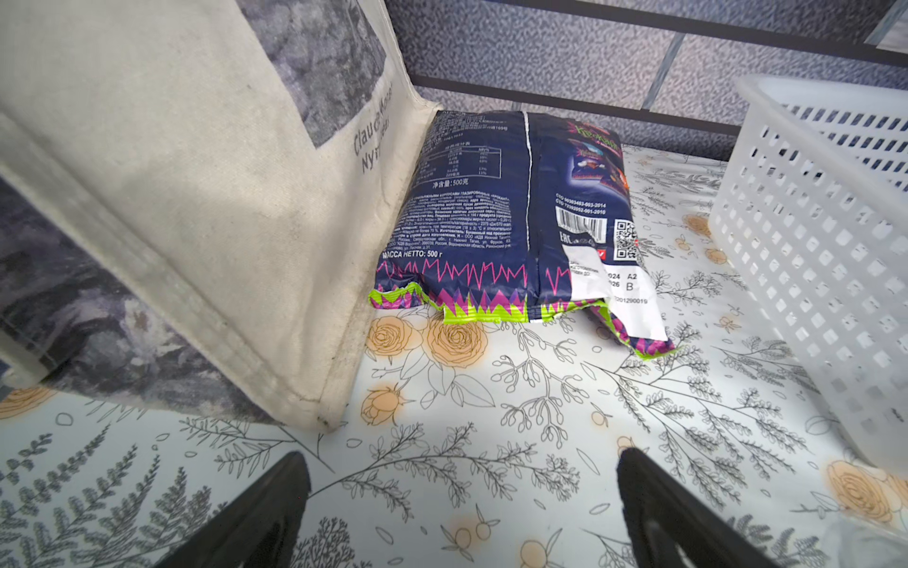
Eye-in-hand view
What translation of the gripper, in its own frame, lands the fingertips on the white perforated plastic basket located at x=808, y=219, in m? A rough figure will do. right by 0.21m, then up by 0.03m, then forward by 0.12m
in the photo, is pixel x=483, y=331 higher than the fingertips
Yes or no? yes
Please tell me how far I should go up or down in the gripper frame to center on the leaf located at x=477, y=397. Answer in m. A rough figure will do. down by 0.04m
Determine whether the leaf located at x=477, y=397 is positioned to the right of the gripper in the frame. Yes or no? yes
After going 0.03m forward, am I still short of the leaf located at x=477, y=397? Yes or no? yes
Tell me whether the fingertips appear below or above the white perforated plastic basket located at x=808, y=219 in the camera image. below
